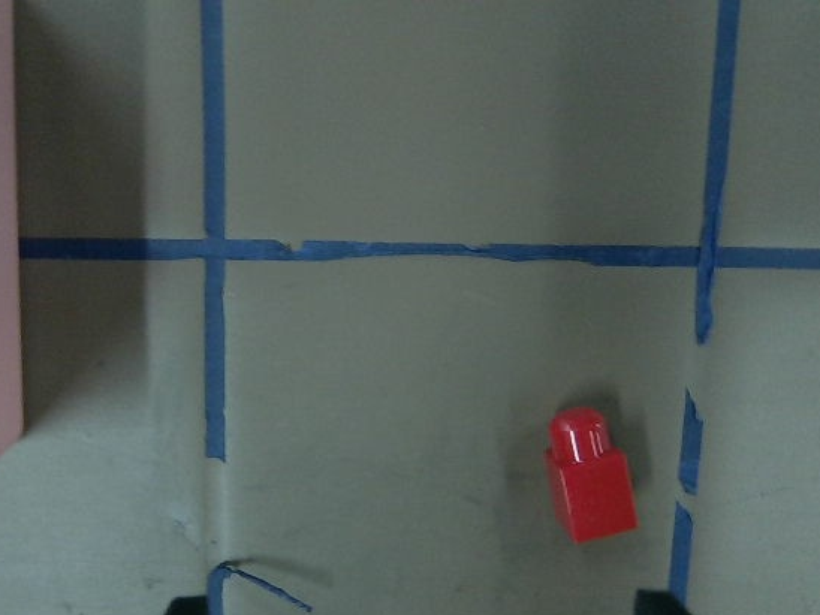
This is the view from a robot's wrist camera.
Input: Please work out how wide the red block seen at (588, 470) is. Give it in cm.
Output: 3.6 cm
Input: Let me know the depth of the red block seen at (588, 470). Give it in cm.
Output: 31.7 cm
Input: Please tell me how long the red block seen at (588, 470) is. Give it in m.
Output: 0.059 m
